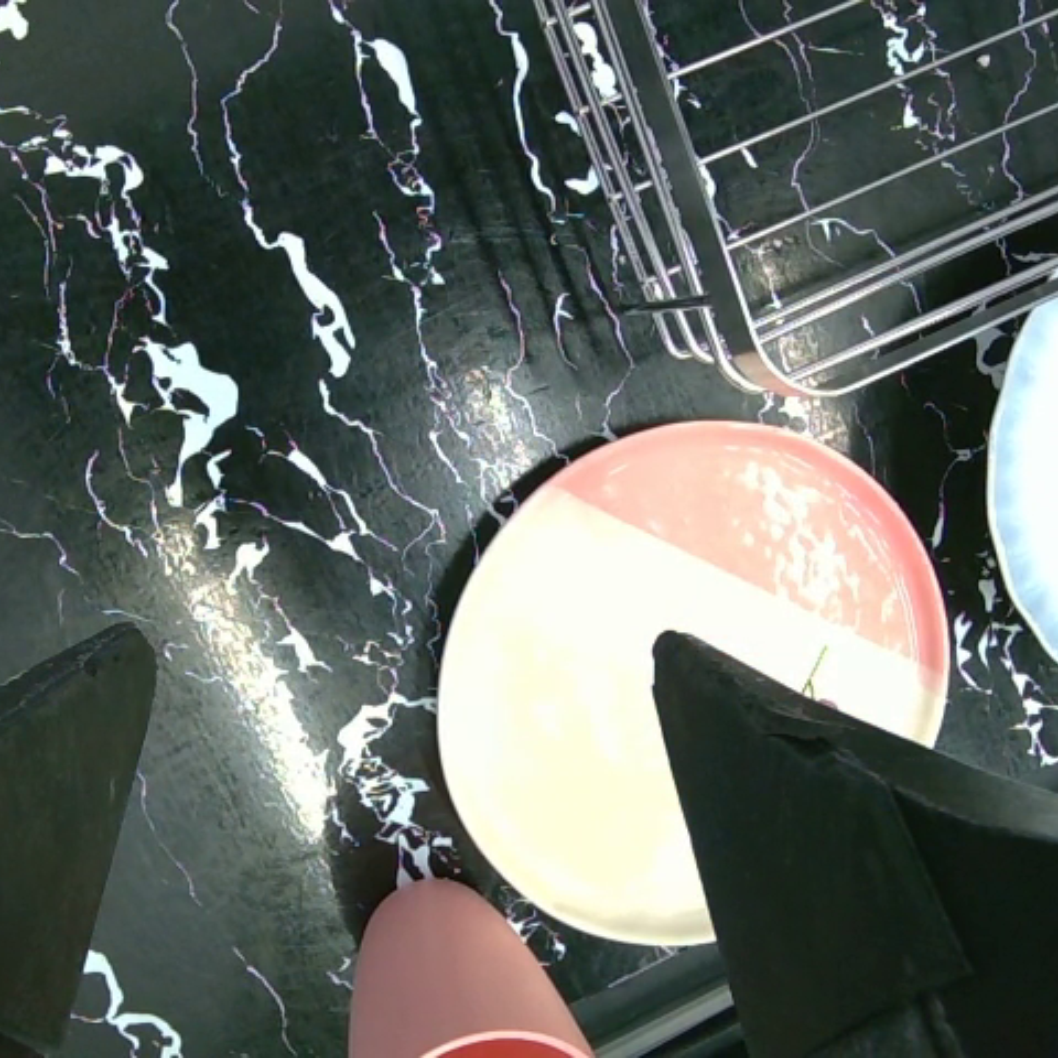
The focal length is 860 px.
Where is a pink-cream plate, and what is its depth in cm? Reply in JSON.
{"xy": [746, 538], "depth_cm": 32.9}
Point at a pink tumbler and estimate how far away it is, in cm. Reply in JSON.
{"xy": [450, 986], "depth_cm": 26.0}
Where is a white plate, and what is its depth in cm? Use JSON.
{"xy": [1054, 446], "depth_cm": 31.5}
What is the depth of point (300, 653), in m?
0.319
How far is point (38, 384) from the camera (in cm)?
29.2
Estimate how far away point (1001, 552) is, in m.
0.310
